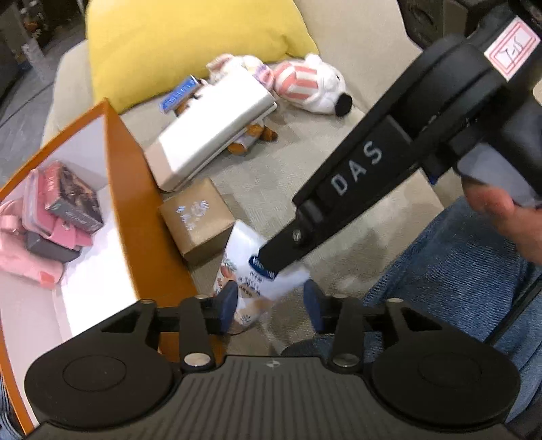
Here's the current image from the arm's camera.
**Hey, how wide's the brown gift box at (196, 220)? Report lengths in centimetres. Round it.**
6 cm

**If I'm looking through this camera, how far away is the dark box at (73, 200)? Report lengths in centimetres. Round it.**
21 cm

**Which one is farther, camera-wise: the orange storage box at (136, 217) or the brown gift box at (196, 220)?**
the brown gift box

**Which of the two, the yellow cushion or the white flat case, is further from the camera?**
the yellow cushion

